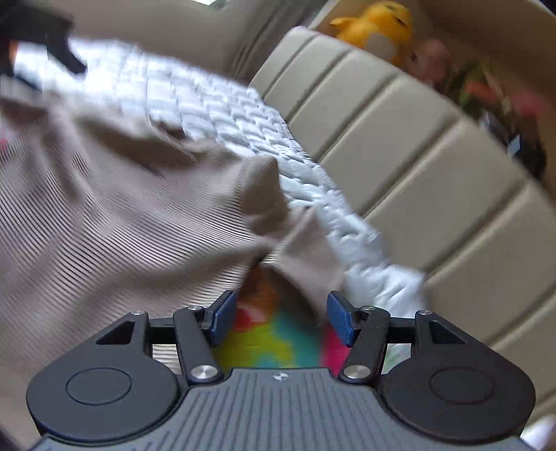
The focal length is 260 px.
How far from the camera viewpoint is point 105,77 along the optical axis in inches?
12.07

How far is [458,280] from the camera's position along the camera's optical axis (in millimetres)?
386

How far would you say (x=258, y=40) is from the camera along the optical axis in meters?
1.310

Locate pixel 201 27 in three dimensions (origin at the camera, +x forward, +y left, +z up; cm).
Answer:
(114.7, 48.7, 127.1)

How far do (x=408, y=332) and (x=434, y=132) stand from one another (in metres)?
0.483

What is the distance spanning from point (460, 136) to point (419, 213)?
17.6 centimetres

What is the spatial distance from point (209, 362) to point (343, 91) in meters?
0.679

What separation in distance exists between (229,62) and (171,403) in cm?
179.8

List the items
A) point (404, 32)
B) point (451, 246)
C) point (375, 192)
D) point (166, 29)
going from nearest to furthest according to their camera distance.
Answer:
point (451, 246) → point (375, 192) → point (404, 32) → point (166, 29)

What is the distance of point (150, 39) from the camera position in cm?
103.1

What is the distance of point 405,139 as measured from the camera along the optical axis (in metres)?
0.468

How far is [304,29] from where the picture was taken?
0.683 metres

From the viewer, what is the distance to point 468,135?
366 millimetres

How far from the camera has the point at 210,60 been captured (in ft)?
4.339

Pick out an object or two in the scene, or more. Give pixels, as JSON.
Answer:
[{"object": "colourful play mat", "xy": [275, 337]}]

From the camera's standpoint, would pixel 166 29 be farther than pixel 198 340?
Yes

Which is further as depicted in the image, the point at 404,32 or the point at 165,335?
the point at 404,32

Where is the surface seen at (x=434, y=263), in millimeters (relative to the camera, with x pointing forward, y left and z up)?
(424, -289, -53)
